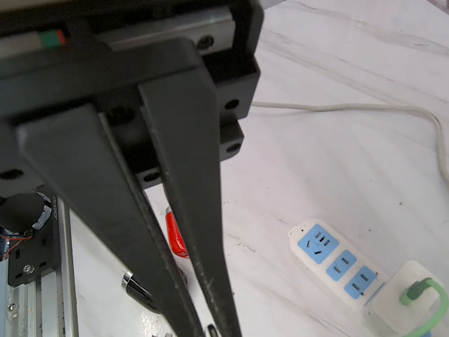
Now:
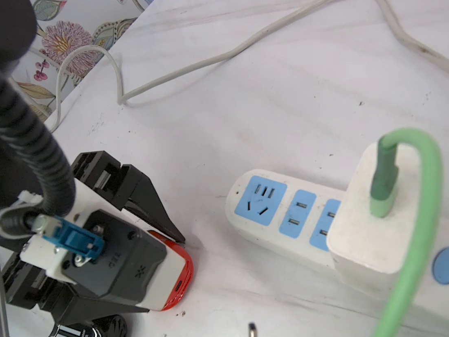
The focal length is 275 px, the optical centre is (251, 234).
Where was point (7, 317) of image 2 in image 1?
[72, 233]
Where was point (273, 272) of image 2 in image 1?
[307, 292]
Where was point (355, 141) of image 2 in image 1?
[388, 228]
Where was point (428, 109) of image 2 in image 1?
[441, 231]
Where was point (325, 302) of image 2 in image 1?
[336, 327]
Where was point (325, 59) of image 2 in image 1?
[387, 156]
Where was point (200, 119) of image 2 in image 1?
[279, 150]
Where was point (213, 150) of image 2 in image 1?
[284, 181]
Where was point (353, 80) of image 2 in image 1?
[401, 184]
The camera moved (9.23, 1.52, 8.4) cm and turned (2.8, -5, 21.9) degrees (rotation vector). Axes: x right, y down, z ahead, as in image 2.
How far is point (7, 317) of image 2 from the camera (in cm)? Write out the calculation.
In image 1: (72, 233)
Lens distortion: small, but non-square pixels can throw off triangulation
Estimated depth ≈ 33.4 cm
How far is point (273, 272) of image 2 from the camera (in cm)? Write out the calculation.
In image 1: (307, 292)
Lens distortion: small
Corrected for the turn = (307, 292) rotated by (-2.8, 5, -21.9) degrees = (354, 277)
Shift in x = 354 − 273 = 81 px
Pixels from centre = 354 − 251 = 103 px
Depth = (focal length × move right − pixels from centre × move ahead) ÷ shift = (275 × 9.23 − 103 × 8.4) ÷ 81 = (2538.25 − 865.2) ÷ 81 = 1673.05 ÷ 81 = 20.7 cm
